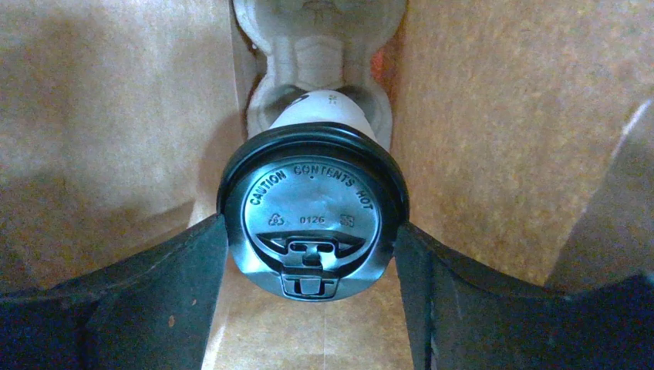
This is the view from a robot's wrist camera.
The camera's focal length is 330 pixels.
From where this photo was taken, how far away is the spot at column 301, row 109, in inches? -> About 6.6 in.
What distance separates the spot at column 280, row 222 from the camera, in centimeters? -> 14.1 cm from the camera.
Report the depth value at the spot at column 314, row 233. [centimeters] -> Around 14.3 cm.
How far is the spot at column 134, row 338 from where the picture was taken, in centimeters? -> The camera is 7.6 cm from the spot at column 134, row 338.
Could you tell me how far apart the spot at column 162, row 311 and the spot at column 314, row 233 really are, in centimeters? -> Straight line: 6.9 cm.
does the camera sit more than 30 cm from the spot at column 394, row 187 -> No
